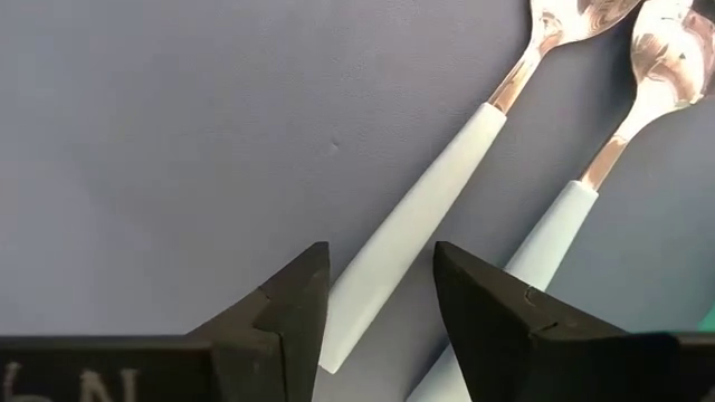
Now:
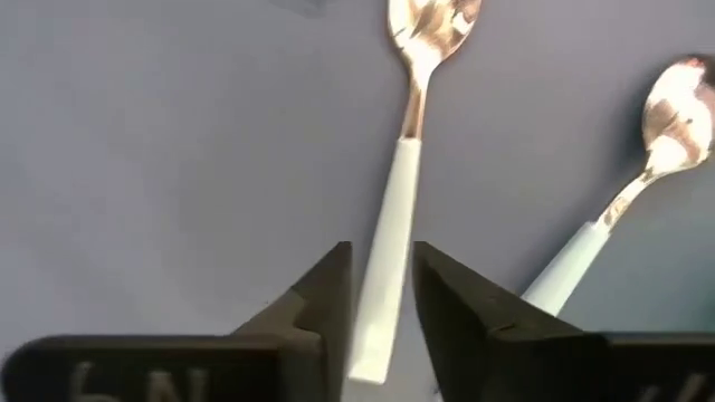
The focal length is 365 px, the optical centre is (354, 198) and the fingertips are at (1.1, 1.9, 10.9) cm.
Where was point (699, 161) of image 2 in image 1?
[695, 100]
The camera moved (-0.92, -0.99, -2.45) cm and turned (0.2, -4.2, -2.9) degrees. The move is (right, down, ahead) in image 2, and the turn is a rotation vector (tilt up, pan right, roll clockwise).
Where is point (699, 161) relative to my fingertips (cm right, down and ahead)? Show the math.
Match in image 1: (695, 100)
Lens distortion: small
Without the rotation = (695, 100) rotated by (-0.2, 4.2, 2.9) degrees = (754, 113)
Shift in x = 754 − 699 = 55 px
Pixels from centre = 754 − 354 = 400 px
Depth = (focal length × move right − pixels from centre × move ahead) ÷ shift = (365 × (-0.92) − 400 × (-2.45)) ÷ 55 = (-335.8 − (-980)) ÷ 55 = 644.2 ÷ 55 = 11.7 cm
Right of the camera = (x − centre x) × depth ÷ focal length = (699 − 354) × 11.7 ÷ 365 = 11.1 cm
Down from the camera = (y − centre y) × depth ÷ focal length = (161 − 198) × 11.7 ÷ 365 = -1.2 cm
From the fingertips = (right, down, depth) − fingertips = (11.1, -1.2, 11.7) − (1.1, 1.9, 10.9) = (10.0, -3.1, 0.8) cm
If I closed now, would that point be between the fingertips? no
